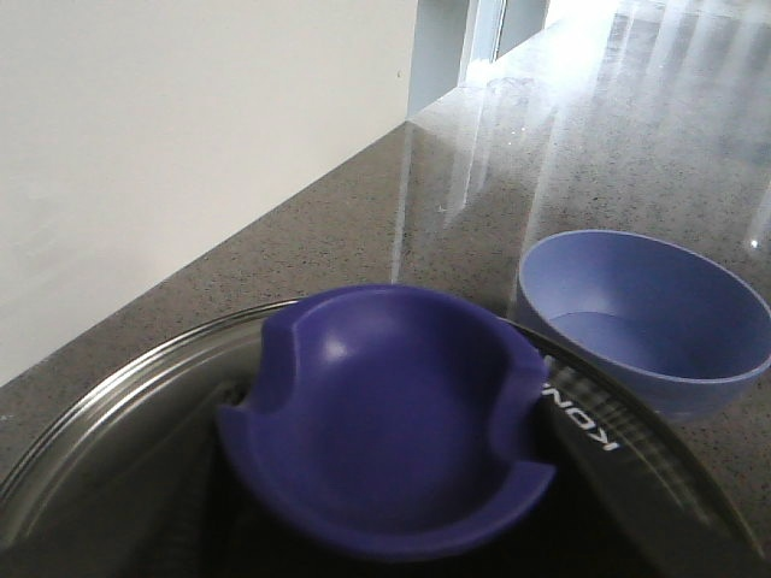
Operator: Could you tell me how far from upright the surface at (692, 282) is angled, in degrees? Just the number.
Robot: 18
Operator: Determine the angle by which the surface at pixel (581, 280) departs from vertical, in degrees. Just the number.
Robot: 27
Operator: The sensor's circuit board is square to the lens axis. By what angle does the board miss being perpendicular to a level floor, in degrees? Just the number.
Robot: 37
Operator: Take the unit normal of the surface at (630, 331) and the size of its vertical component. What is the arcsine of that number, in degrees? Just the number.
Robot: 89
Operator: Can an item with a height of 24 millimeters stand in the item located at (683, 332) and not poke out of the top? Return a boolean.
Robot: true
